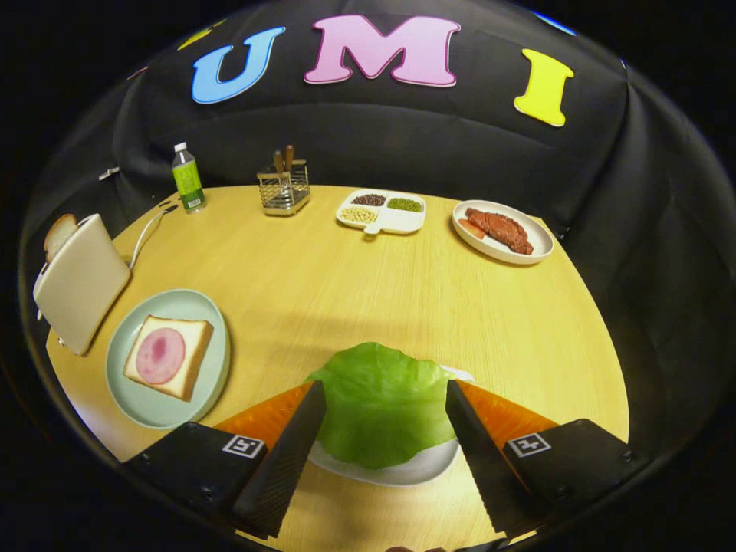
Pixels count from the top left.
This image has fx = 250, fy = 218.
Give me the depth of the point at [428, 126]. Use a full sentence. Seen from the camera, the point at [428, 126] lies at a depth of 48.2 cm.
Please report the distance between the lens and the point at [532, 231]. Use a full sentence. The scene depth at the point at [532, 231] is 41.3 cm.
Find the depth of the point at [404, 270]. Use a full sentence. The picture puts the point at [404, 270] at a depth of 35.3 cm.
